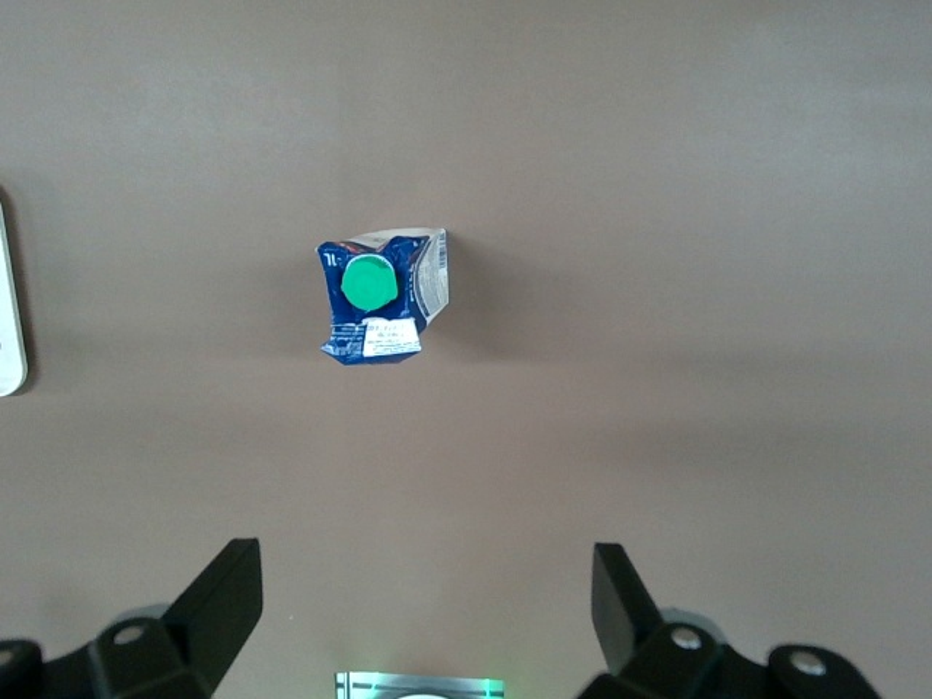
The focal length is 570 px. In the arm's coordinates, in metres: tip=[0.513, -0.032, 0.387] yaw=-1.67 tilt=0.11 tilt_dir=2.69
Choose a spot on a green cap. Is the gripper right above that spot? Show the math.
Green cap: at (370, 284)
Going straight down, the gripper lands at: (470, 325)
Offset right in the image ≈ -0.053 m
Offset up in the image ≈ 0.060 m
Image right, in the arm's axes = (cos(yaw), sin(yaw)) = (cos(-1.67), sin(-1.67)) = (-0.099, -0.995)
Image up, in the arm's axes = (-sin(yaw), cos(yaw)) = (0.995, -0.099)
Move = offset right × image right + offset up × image up = -0.053 × (-0.099, -0.995) + 0.060 × (0.995, -0.099) = (0.065, 0.047) m
New position = tip + move = (0.513, -0.032) + (0.065, 0.047) = (0.578, 0.015) m
Distance to move = √(0.065² + 0.047²) = 0.080 m
Lined up (within 0.02 m)? 0.080 ≥ 0.02, so no
